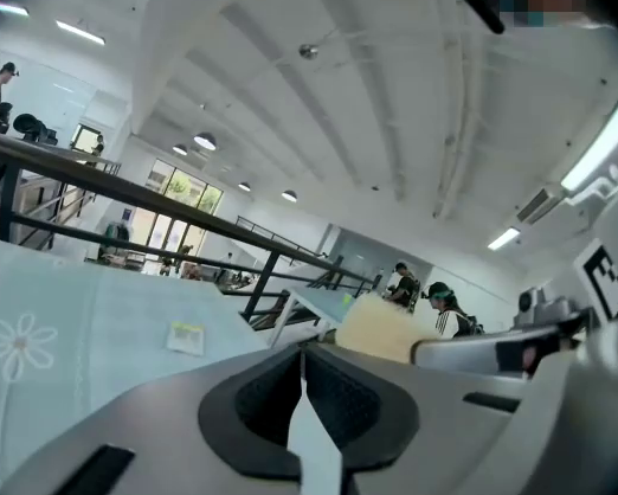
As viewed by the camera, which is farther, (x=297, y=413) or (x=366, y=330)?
(x=297, y=413)

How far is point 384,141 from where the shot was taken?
3.108 meters

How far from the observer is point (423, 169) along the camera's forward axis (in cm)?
334.0

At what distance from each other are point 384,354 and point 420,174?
4.535 meters

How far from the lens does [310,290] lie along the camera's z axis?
150.5 cm

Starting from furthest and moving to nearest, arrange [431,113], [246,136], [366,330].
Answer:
[246,136] → [431,113] → [366,330]

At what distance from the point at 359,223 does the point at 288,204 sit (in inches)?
106.71

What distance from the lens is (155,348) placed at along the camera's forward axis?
0.262 m

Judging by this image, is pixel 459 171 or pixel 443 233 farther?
pixel 443 233

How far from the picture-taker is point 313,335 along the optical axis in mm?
1987

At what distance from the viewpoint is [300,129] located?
402.3 cm

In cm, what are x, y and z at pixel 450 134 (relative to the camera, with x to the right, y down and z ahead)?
(208.7, -170.0, 202.5)

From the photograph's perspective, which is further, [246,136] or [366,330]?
[246,136]

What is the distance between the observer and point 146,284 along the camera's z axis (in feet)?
1.401

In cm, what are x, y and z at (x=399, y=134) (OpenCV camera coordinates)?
(164.7, -207.3, 279.7)

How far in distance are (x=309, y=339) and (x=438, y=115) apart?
3593mm

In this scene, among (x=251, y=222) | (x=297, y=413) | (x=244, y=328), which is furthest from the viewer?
(x=251, y=222)

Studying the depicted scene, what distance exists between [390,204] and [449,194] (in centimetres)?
190.7

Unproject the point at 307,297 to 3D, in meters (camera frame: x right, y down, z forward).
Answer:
(-0.012, 0.366, 1.263)

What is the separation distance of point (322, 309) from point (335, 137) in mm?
4043

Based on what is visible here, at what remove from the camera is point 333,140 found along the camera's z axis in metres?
3.848

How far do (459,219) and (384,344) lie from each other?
5.715 metres

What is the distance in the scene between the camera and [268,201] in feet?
22.490
